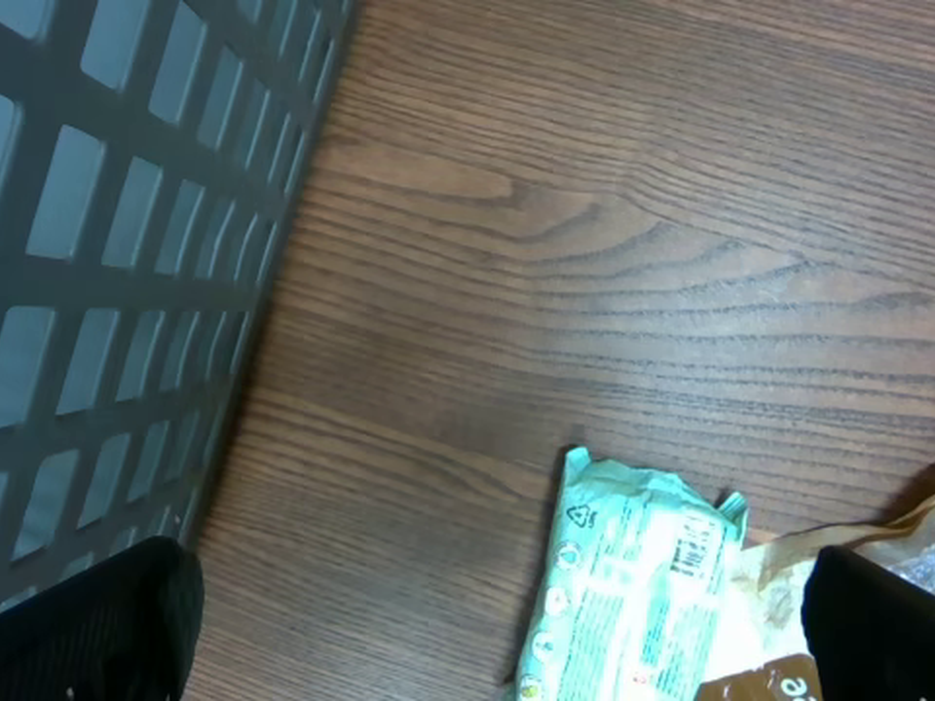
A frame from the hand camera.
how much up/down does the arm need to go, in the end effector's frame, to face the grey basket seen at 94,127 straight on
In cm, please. up 5.7
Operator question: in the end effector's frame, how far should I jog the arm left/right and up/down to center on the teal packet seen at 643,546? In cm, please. right 6.2; down 11.2
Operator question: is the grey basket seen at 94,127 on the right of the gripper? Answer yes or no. No
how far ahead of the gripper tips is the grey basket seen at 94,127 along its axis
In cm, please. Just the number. 6.6
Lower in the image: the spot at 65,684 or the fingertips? The spot at 65,684
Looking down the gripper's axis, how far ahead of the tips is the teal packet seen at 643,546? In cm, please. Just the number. 12.6
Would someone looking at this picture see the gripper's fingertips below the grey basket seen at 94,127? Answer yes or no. Yes
